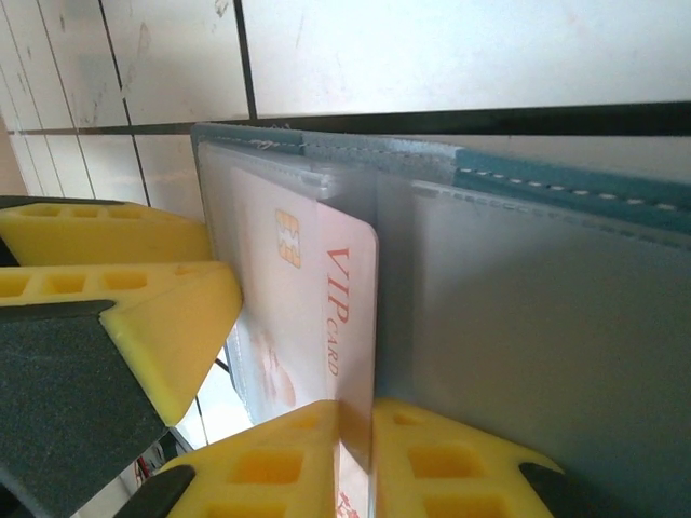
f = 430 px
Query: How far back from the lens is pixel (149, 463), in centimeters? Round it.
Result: Roughly 35 cm.
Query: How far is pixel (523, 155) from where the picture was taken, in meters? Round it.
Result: I'd estimate 0.06 m.
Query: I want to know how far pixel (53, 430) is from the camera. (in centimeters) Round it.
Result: Its depth is about 9 cm.
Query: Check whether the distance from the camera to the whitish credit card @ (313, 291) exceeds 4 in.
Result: no
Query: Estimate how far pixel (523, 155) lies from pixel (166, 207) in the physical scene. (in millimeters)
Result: ~155 mm
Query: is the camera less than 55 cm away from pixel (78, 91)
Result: yes
